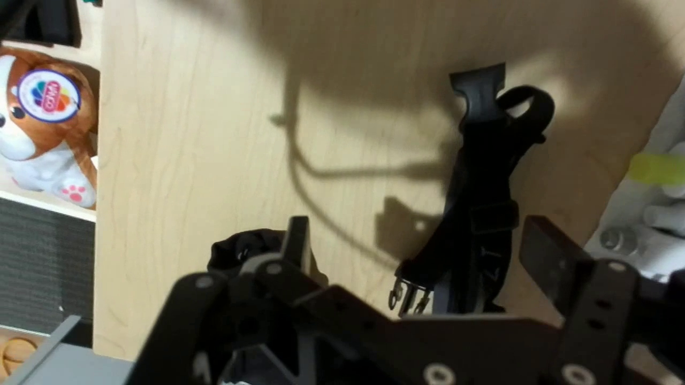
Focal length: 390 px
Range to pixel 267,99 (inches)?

10.7 inches or so.

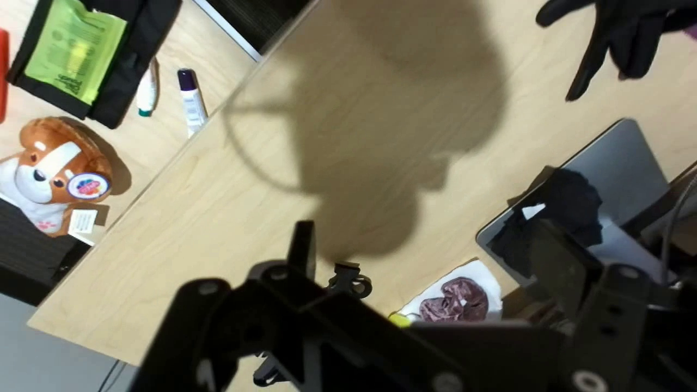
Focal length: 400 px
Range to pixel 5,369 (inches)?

42.8 inches or so.

